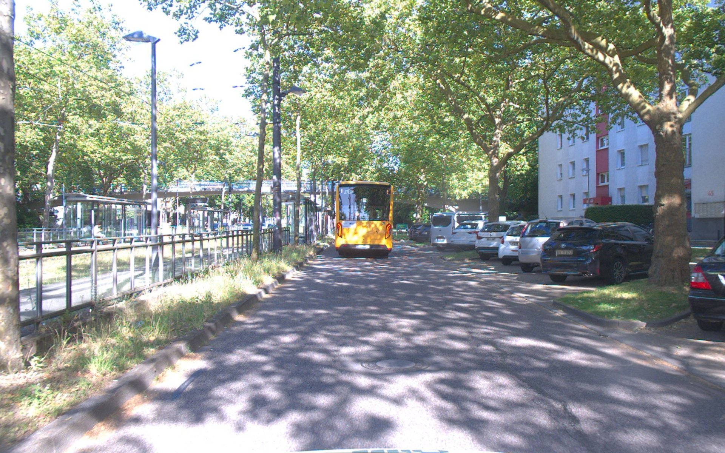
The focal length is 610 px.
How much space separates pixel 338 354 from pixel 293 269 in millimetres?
11289

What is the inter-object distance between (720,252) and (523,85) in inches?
951

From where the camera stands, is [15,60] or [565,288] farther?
[565,288]

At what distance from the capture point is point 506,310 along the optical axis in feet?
35.4

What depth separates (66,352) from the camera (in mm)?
6215

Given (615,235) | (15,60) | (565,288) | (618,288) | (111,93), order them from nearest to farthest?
(15,60) → (618,288) → (565,288) → (615,235) → (111,93)

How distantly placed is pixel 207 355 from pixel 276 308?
3696mm

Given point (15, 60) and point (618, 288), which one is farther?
point (618, 288)

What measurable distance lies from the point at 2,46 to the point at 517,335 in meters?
6.66

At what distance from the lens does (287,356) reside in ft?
22.7

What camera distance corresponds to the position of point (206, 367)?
6.26 meters

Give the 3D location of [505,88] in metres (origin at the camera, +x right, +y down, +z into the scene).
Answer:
(6.12, -5.68, 27.15)

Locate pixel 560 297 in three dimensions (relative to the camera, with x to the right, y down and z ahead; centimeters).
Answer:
(357, 133, 1134)

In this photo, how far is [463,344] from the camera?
7.65 meters

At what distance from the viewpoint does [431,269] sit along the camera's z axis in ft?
64.7

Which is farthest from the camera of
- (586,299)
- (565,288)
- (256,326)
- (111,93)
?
(111,93)

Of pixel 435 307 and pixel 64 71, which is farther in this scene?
pixel 64 71

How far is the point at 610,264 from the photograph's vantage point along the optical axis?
1326 cm

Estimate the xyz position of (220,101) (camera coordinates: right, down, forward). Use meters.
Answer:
(-13.54, -10.60, 55.86)

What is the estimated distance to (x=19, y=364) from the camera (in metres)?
5.10

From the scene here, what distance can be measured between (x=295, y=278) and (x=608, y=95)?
17231 millimetres

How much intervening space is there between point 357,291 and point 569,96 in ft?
73.6

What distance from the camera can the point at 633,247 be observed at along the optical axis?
1500 cm
